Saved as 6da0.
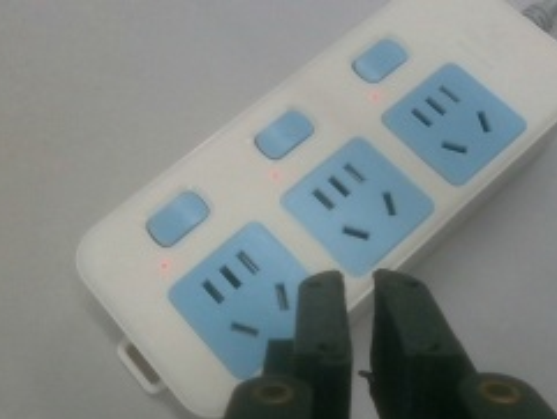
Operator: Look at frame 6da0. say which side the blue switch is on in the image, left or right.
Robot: left
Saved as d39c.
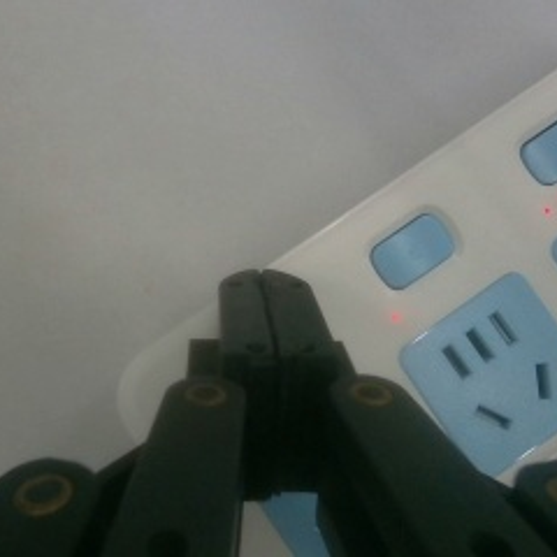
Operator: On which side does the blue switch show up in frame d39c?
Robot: right
